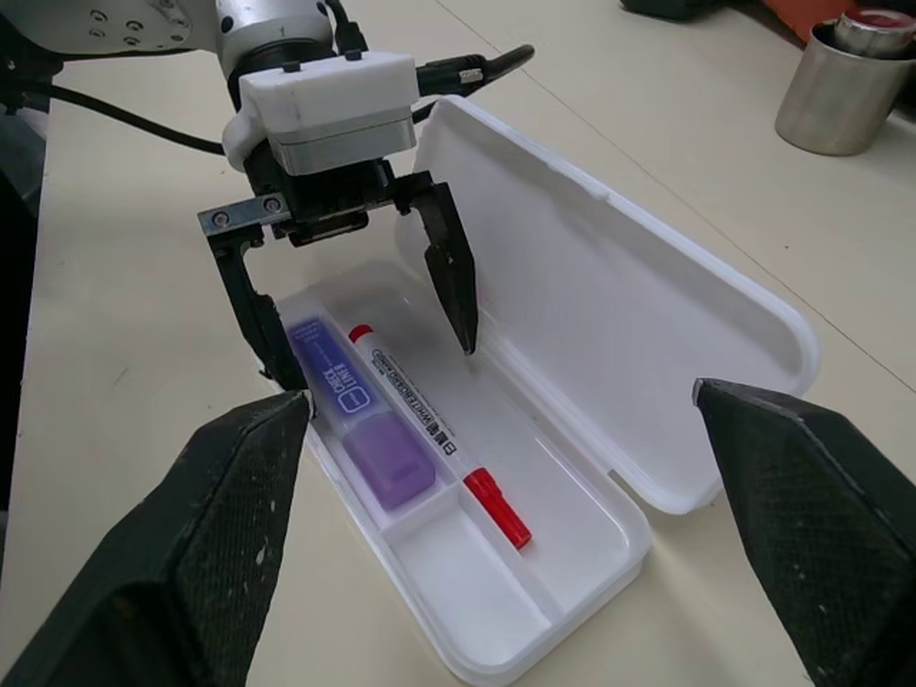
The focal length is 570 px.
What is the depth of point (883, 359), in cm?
30.9
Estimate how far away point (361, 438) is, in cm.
22.5
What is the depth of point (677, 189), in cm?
41.5
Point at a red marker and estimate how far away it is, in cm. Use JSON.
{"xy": [405, 394], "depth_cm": 24.9}
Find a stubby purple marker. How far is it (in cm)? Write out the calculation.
Pixel: (382, 447)
Endpoints: (330, 427), (378, 395)
Size in the image = √((378 - 330)² + (427 - 395)²) = 58 px
True size ≈ 2.4 cm
Distance from the camera = focal length · true size / size in the image = 570 · 2.4 / 58 = 23.6 cm
